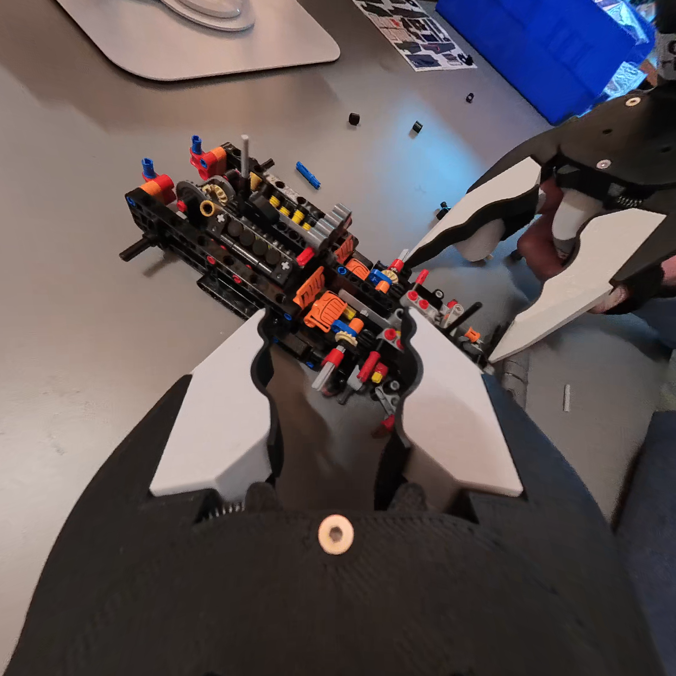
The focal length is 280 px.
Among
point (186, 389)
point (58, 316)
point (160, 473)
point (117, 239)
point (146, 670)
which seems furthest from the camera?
point (117, 239)

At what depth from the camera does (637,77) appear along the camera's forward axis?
0.407 metres

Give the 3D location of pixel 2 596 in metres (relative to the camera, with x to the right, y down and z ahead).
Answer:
(-0.115, 0.089, 0.097)

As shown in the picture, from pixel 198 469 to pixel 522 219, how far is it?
23.6 centimetres

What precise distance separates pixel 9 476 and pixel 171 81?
0.867 feet

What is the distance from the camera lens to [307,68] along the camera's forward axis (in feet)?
0.902

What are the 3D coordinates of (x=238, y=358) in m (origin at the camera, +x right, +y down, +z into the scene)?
(-0.034, 0.007, 0.097)

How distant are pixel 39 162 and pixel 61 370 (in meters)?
0.123

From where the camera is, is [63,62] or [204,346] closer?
[204,346]

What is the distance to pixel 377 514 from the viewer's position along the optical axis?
0.170 ft

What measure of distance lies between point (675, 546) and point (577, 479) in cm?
19.4

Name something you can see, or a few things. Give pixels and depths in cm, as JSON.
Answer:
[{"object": "grey table", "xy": [73, 329], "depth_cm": 13.3}, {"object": "blue plastic bin", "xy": [541, 47], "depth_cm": 38.9}]

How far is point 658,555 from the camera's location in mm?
164

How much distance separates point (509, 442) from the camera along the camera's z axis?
0.069 m

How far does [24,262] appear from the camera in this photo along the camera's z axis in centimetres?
13.7

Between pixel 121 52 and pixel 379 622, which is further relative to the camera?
pixel 121 52

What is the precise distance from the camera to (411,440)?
69 mm

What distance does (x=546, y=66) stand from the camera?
39.6cm
